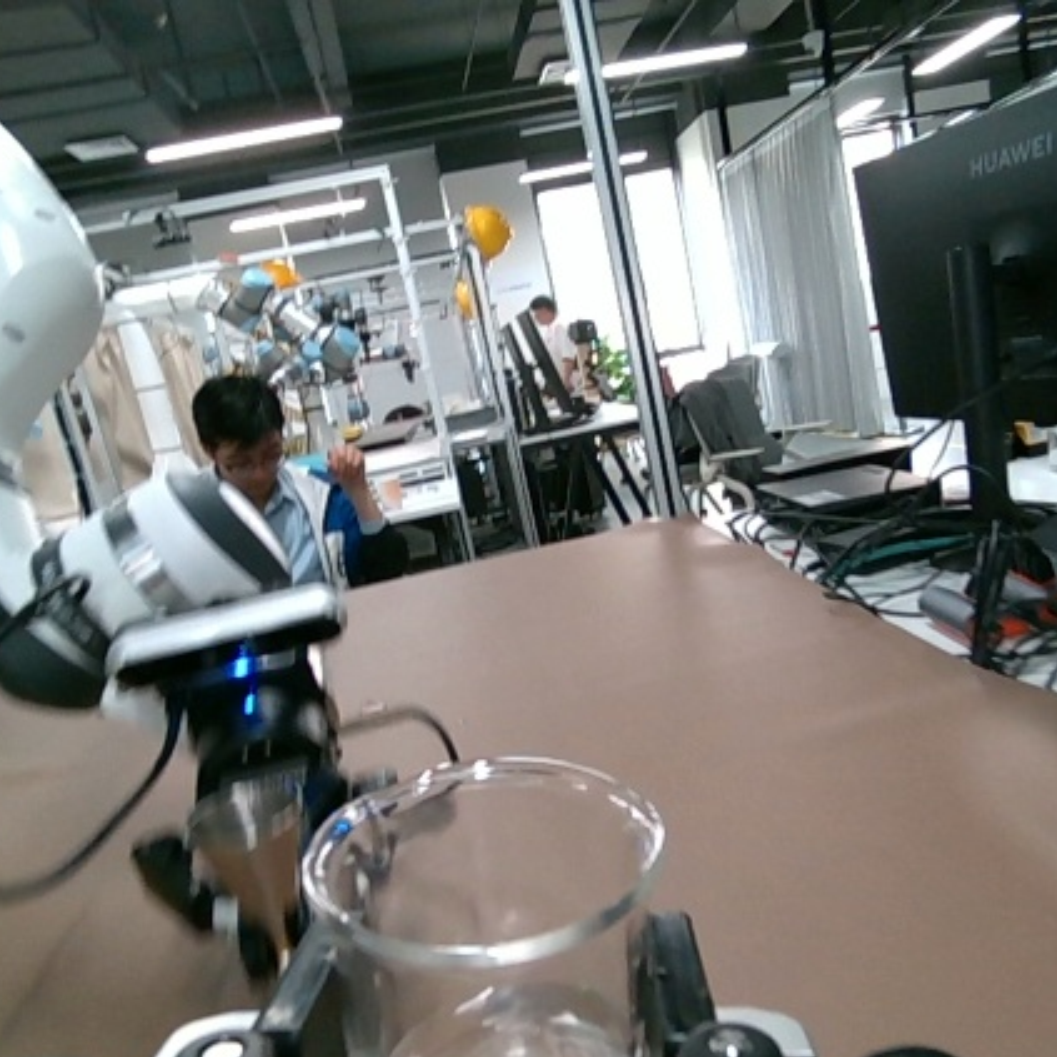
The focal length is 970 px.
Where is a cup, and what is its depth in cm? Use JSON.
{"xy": [481, 888], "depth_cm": 16.7}
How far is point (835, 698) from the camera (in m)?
0.750
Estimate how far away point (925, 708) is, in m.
0.696
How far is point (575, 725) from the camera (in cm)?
80.5
